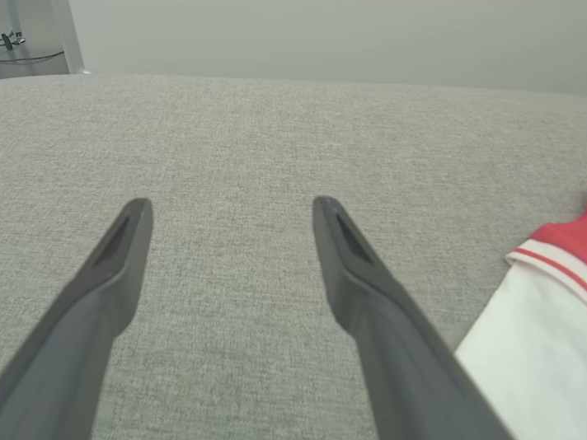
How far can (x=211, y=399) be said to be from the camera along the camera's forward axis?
146mm

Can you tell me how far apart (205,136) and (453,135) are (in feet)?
0.541

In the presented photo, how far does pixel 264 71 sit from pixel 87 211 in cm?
44.3

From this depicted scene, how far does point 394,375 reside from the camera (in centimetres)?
6.9

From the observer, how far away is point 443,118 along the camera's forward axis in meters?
0.308

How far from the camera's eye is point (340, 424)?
148 millimetres

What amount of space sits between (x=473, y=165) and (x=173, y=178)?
17.8 cm

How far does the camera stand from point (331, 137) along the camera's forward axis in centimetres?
27.0

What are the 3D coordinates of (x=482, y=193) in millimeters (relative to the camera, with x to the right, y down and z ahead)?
(101, -16, 240)

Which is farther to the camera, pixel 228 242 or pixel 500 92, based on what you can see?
pixel 500 92

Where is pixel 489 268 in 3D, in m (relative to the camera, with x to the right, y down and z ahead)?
(0.087, 0.021, 0.202)

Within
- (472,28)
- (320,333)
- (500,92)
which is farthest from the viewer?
(472,28)

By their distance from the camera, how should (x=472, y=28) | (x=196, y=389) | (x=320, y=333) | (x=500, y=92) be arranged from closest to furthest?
(x=196, y=389) → (x=320, y=333) → (x=500, y=92) → (x=472, y=28)

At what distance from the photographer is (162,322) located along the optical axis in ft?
0.535

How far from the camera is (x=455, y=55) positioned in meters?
0.569

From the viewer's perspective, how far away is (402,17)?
1.745 feet

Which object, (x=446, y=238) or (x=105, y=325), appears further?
(x=446, y=238)

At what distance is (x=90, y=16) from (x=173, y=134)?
1.354ft

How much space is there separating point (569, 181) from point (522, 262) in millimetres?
86

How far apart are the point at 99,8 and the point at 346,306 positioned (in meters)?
0.603

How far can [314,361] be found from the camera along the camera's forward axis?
0.527 ft

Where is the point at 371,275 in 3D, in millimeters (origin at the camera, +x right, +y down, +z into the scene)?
(15, 11, 83)

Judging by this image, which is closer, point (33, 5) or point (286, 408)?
point (286, 408)
